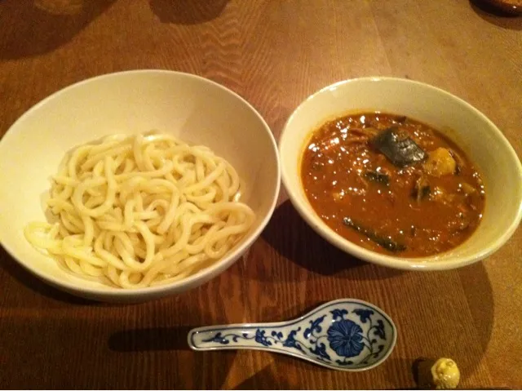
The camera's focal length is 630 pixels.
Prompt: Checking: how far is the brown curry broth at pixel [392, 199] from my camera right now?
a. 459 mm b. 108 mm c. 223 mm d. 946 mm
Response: a

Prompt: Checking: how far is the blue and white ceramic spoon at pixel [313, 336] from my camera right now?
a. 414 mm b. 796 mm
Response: a

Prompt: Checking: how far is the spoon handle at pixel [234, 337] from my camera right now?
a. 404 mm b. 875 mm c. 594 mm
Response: a

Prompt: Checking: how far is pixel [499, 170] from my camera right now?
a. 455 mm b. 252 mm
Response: a

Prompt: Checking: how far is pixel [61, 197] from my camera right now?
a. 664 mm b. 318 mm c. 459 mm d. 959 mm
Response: c

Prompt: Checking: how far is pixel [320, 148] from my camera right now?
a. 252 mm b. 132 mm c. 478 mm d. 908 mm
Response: c

